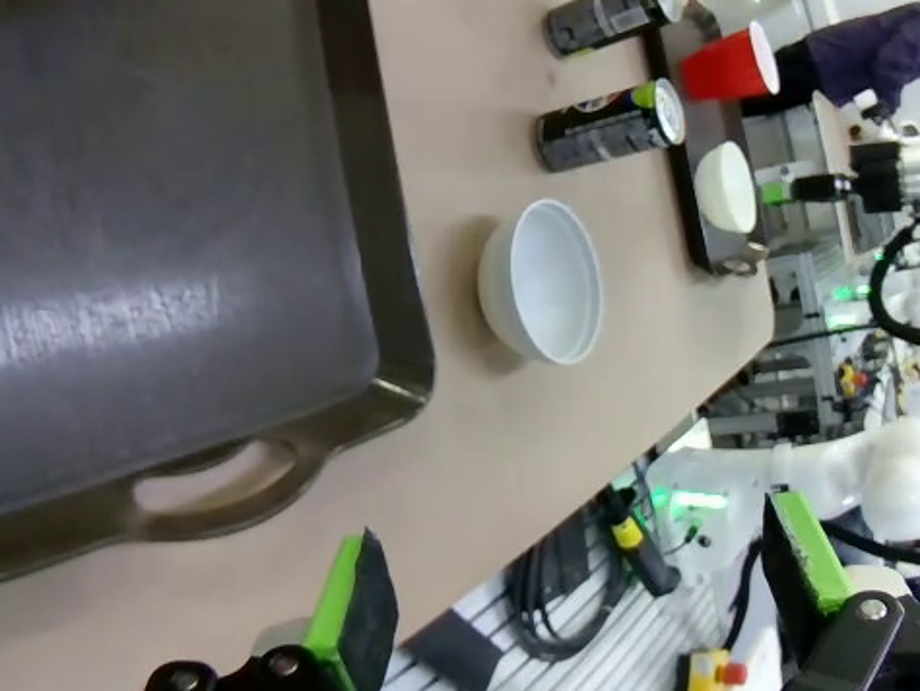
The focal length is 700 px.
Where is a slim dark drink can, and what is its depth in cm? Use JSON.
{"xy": [635, 119], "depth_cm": 51.5}
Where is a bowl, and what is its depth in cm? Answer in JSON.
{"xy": [540, 292], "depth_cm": 51.6}
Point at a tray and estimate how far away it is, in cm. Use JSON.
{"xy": [169, 259], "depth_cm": 28.2}
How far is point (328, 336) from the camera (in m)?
0.358
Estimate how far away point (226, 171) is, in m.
0.316
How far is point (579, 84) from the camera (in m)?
0.661
